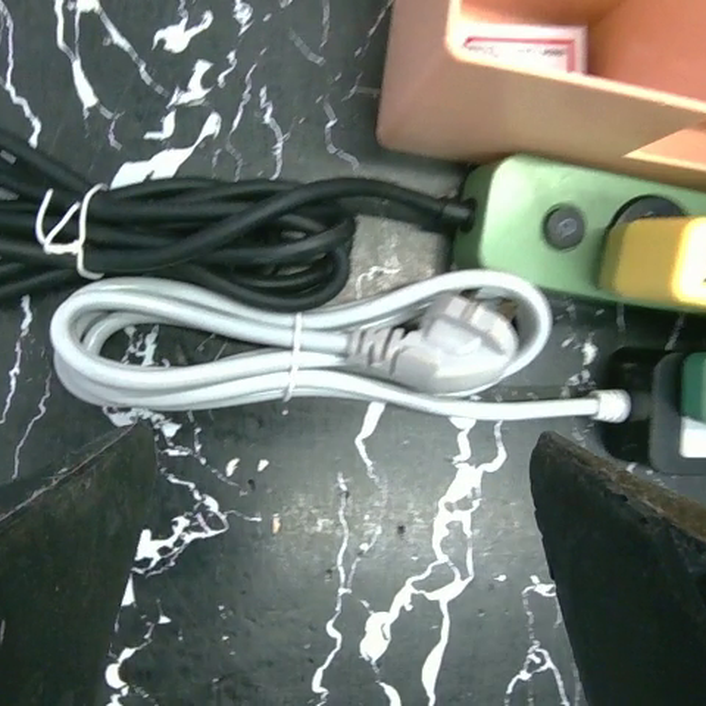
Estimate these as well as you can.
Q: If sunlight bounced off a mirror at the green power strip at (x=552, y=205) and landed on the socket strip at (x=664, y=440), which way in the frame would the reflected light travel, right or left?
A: right
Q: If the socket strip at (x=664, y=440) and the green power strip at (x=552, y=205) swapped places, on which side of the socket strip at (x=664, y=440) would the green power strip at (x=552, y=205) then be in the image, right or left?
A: right
